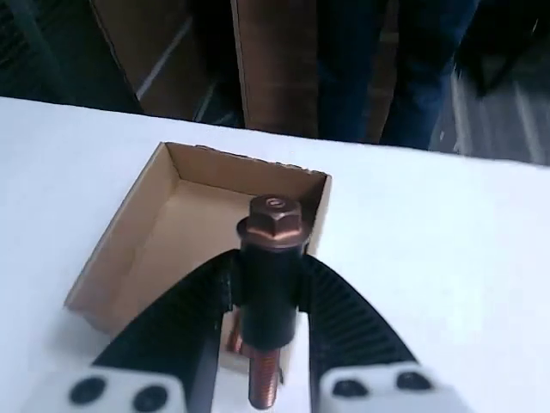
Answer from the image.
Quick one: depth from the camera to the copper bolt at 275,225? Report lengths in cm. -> Around 12.1 cm.
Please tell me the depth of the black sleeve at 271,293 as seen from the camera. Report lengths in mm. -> Around 128 mm.
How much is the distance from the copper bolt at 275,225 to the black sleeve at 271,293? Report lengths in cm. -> Around 2.4 cm.
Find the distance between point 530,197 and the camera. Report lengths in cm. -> Around 35.8 cm.
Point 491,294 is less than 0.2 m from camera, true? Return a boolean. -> False
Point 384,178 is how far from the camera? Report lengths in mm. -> Around 376 mm.
